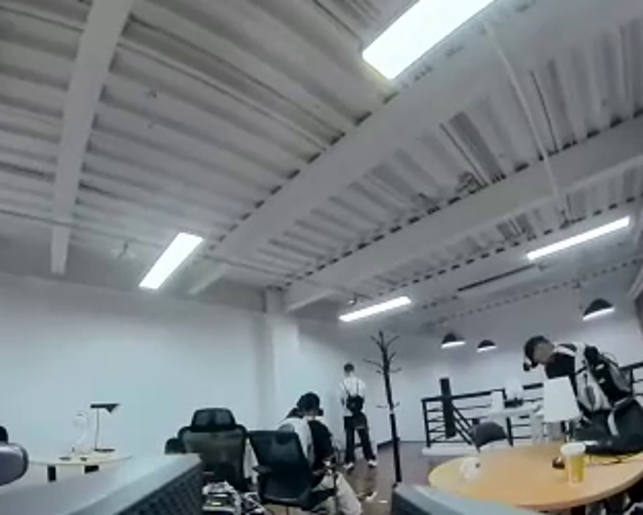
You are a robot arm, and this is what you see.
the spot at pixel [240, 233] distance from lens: 3.017 m.
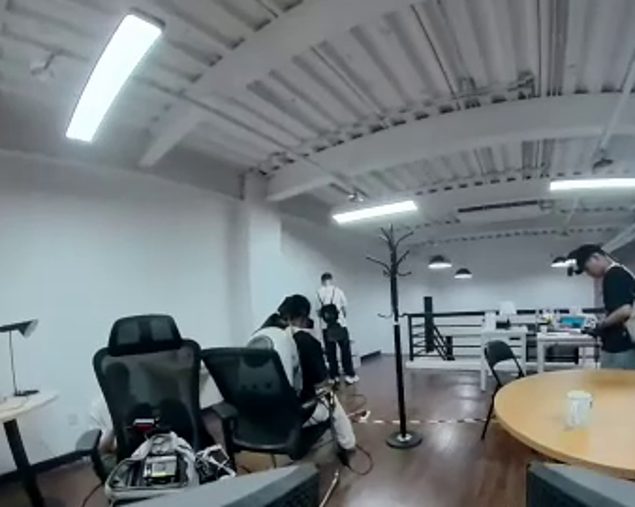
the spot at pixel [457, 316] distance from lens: 3.920 m.
